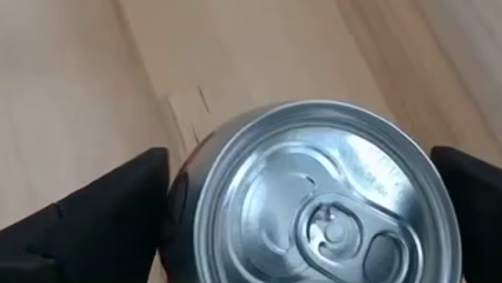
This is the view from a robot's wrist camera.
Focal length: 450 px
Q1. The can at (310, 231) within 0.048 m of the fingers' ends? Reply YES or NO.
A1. YES.

